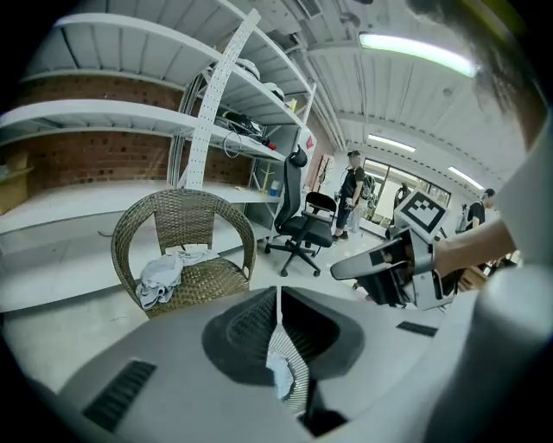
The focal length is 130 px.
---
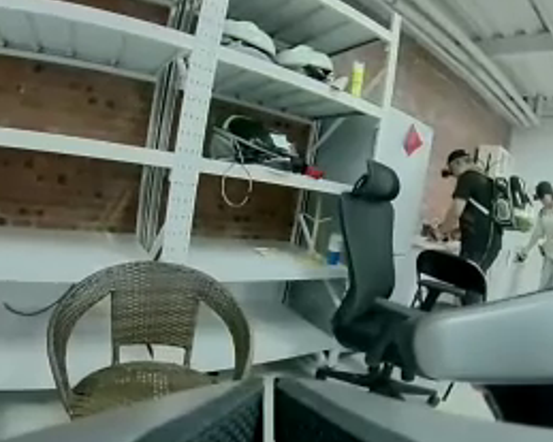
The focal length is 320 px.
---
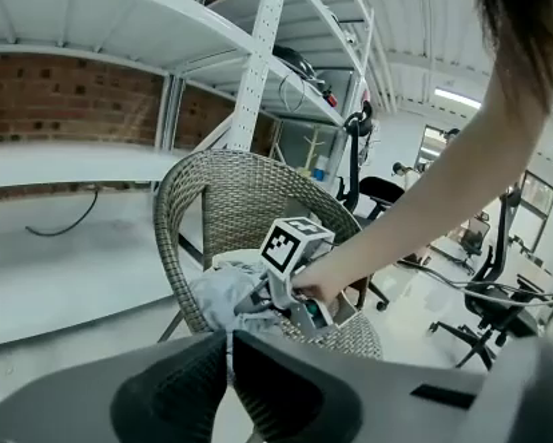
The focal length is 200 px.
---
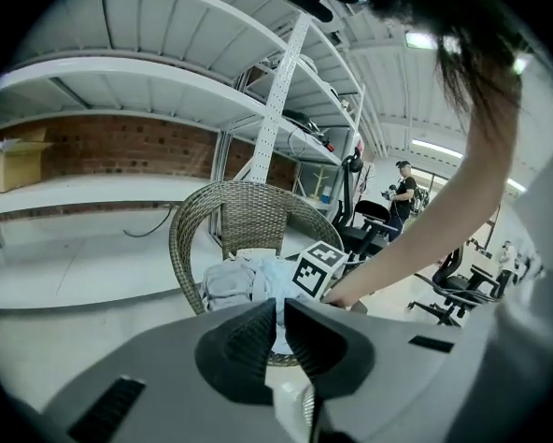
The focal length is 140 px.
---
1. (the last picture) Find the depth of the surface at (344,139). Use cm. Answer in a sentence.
The surface at (344,139) has a depth from the camera of 131.8 centimetres.
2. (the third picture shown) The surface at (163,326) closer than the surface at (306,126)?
Yes
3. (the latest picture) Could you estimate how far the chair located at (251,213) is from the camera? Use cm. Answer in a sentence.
From where the picture was taken, the chair located at (251,213) is about 53.5 centimetres away.
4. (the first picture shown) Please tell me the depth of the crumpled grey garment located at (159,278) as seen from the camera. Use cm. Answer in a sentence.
The crumpled grey garment located at (159,278) lies at roughly 31.8 centimetres from the camera.
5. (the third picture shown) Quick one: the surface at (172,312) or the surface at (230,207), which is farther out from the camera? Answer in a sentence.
Checking the surface at (230,207) against the surface at (172,312), the farther from the camera turns out to be the surface at (172,312).
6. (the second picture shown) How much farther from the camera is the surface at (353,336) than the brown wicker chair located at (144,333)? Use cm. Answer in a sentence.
Compared with the brown wicker chair located at (144,333), the surface at (353,336) is farther from the lens by 38.2 centimetres.
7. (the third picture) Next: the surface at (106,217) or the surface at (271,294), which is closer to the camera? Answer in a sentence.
Of the surface at (106,217) and the surface at (271,294), the one in front from the camera's view is the surface at (271,294).
